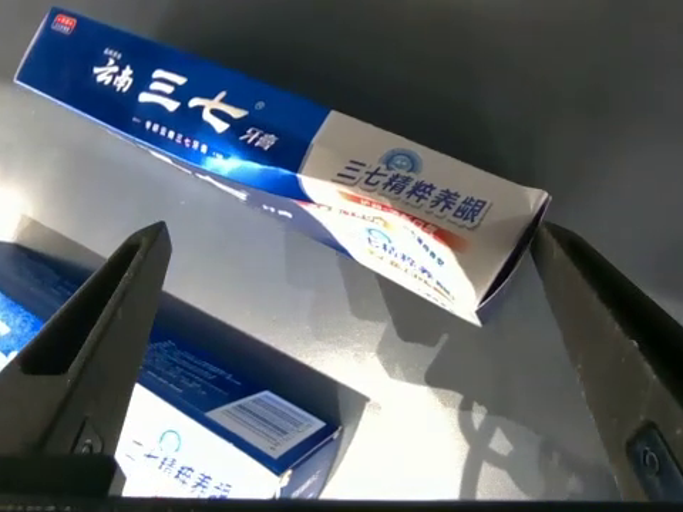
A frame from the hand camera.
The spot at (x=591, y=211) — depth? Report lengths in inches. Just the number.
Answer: 7.2
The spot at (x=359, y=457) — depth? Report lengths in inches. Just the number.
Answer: 7.8
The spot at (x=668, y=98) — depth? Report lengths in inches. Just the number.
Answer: 7.2
